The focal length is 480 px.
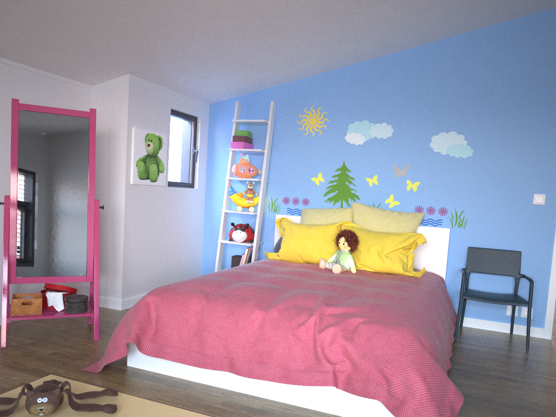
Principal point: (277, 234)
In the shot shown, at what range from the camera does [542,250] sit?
377 centimetres

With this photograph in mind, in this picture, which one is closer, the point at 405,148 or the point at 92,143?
the point at 92,143

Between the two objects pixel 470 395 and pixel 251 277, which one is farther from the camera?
pixel 251 277

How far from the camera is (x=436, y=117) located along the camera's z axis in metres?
4.00

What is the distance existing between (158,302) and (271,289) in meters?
0.62

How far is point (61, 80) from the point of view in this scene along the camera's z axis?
3537mm

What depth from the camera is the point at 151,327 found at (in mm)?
2551

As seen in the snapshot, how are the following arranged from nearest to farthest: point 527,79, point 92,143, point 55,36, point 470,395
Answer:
point 470,395 < point 55,36 < point 92,143 < point 527,79

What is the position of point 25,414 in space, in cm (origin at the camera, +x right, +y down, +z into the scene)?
(-108, 76, 205)

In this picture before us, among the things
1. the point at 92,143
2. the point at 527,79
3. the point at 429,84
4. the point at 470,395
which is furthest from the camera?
the point at 429,84

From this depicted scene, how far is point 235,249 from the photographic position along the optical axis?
15.7 feet

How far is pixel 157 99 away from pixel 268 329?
2.52 meters

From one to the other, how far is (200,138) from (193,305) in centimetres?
254

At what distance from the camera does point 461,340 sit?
11.8ft

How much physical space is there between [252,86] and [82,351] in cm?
276

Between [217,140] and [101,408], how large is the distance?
3206mm

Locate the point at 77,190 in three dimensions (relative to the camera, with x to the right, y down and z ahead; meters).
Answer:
(-1.30, -0.29, 3.13)

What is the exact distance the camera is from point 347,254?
352 centimetres

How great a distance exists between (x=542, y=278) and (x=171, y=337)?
294 cm

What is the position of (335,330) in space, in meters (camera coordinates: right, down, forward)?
(0.26, 0.44, 2.21)

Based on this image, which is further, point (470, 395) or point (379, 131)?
point (379, 131)

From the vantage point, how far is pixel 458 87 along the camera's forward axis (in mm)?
3926

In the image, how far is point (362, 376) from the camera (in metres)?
2.06
